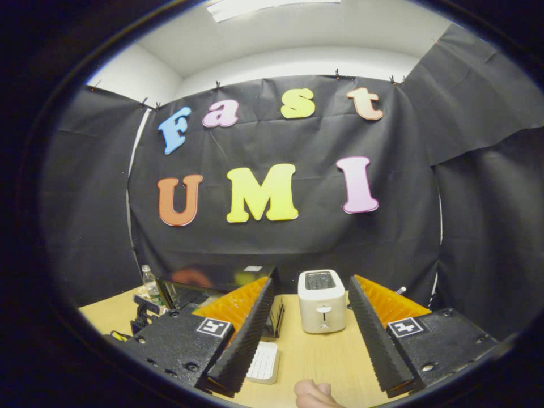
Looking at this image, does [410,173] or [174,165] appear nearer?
[410,173]

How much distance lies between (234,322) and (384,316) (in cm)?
8.7

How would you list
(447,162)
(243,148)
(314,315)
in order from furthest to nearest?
(243,148) > (447,162) > (314,315)

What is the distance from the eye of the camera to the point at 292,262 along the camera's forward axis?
0.794m

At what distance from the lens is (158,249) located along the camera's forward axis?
3.085ft

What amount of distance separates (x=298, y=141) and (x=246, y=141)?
0.923 feet

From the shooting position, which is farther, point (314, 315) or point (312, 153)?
point (312, 153)

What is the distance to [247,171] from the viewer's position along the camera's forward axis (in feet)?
3.009

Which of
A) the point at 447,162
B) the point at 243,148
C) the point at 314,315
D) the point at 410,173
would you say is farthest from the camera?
the point at 243,148

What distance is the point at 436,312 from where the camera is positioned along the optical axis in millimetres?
47

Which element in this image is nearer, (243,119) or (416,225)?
(416,225)

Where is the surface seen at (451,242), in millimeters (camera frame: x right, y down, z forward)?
(795, 201, 494)

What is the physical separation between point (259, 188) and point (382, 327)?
2.799 feet

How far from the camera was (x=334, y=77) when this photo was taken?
2.933 ft

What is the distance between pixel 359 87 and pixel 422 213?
3.135 feet

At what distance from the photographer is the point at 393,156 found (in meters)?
0.728

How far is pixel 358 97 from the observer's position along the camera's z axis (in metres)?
0.824

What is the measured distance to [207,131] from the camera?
99.4 cm

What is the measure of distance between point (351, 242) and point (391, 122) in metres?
0.766

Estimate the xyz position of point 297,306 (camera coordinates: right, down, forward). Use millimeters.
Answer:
(72, 413, 550)

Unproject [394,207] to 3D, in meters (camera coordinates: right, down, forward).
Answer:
(0.560, 0.017, 0.702)

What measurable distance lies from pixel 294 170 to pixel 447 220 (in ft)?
2.646

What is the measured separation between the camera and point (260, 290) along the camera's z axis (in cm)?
12.7
